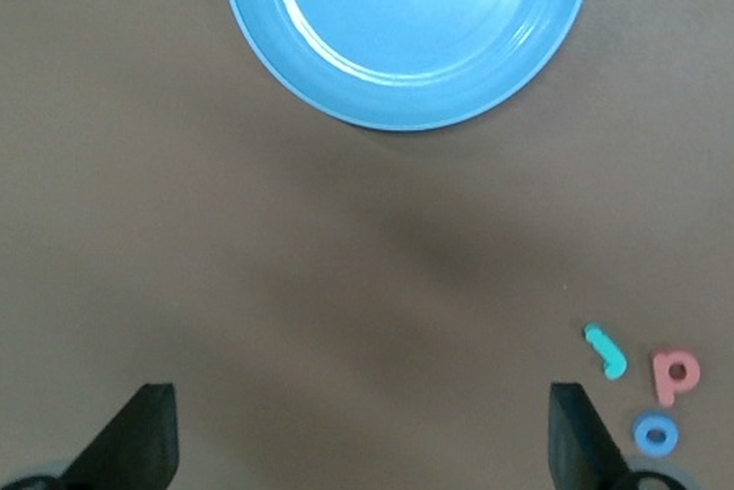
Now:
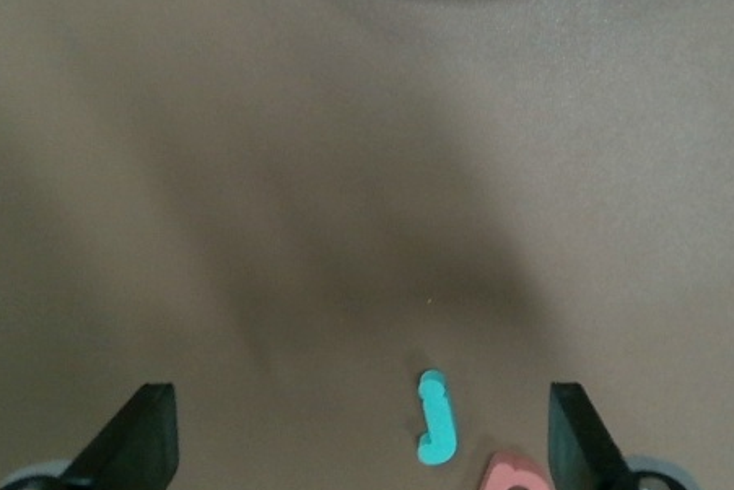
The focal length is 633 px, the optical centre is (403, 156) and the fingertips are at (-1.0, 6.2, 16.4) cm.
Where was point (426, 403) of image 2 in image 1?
[595, 344]
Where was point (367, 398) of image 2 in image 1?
[560, 358]
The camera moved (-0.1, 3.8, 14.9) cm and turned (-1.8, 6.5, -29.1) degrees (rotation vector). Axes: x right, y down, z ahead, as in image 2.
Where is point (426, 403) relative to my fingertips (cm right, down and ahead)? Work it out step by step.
In image 1: (595, 344)
Lens distortion: small
Corrected for the turn = (595, 344) rotated by (1.8, -6.5, 29.1) degrees = (414, 370)
Disparity in y = 370 - 403 = -33 px
Pixels from centre = 370 - 156 = 214 px
Depth = (focal length * move down - pixels from centre * move ahead) / disparity = (633 * 3.8 - 214 * 14.9) / (-33) = (2405.4 - 3188.6) / (-33) = -783.2 / (-33) = 23.7 cm
Right of the camera = (x - centre x) * depth / focal length = (426 - 403) * 23.7 / 633 = 0.9 cm
Down from the camera = (y - centre y) * depth / focal length = (403 - 156) * 23.7 / 633 = 9.2 cm
Offset = (right, down, depth) - fingertips = (0.9, 9.2, 23.7) - (-1.0, 6.2, 16.4) = (1.9, 3.0, 7.3) cm
Between the fingers? no
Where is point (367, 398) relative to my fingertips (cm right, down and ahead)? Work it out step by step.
In image 1: (560, 358)
Lens distortion: small
Corrected for the turn = (560, 358) rotated by (1.8, -6.5, 29.1) degrees = (378, 367)
Disparity in y = 367 - 398 = -31 px
Pixels from centre = 367 - 156 = 211 px
Depth = (focal length * move down - pixels from centre * move ahead) / disparity = (633 * 3.8 - 211 * 14.9) / (-31) = (2405.4 - 3143.9) / (-31) = -738.5 / (-31) = 23.8 cm
Right of the camera = (x - centre x) * depth / focal length = (367 - 403) * 23.8 / 633 = -1.4 cm
Down from the camera = (y - centre y) * depth / focal length = (398 - 156) * 23.8 / 633 = 9.1 cm
Offset = (right, down, depth) - fingertips = (-1.4, 9.1, 23.8) - (-1.0, 6.2, 16.4) = (-0.4, 2.9, 7.4) cm
Between the fingers? no
